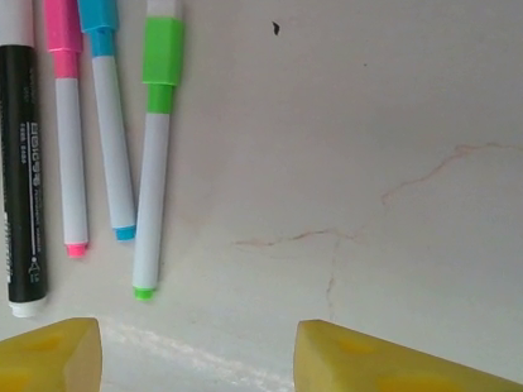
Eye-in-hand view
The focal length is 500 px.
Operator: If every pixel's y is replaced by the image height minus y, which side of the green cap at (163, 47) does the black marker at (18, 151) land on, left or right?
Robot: left
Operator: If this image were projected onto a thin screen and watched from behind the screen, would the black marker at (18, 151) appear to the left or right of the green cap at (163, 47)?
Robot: right
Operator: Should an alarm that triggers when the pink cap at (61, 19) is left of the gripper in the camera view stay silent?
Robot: no
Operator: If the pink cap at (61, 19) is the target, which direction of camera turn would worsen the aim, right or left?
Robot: right
